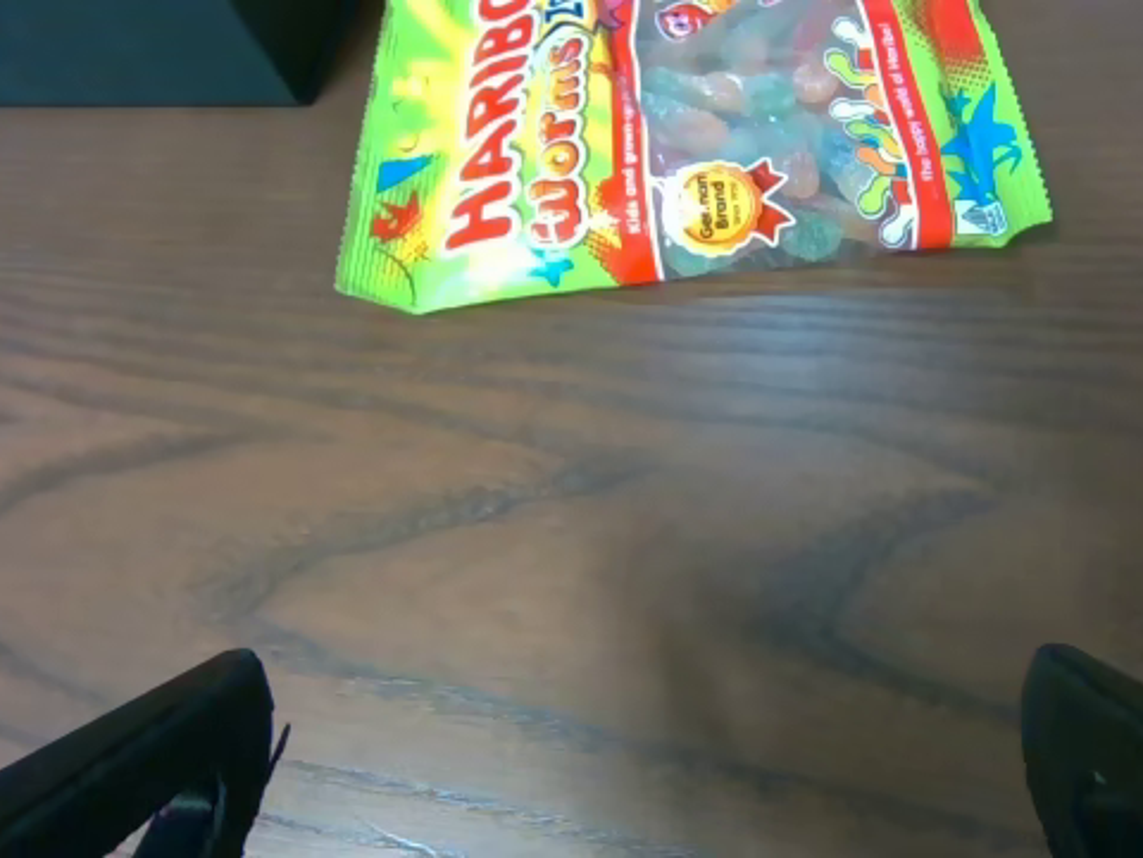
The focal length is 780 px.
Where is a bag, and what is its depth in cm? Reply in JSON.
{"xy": [617, 141], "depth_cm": 21.3}
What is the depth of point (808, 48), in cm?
21.7
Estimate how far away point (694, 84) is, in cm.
21.9
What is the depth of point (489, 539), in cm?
19.1
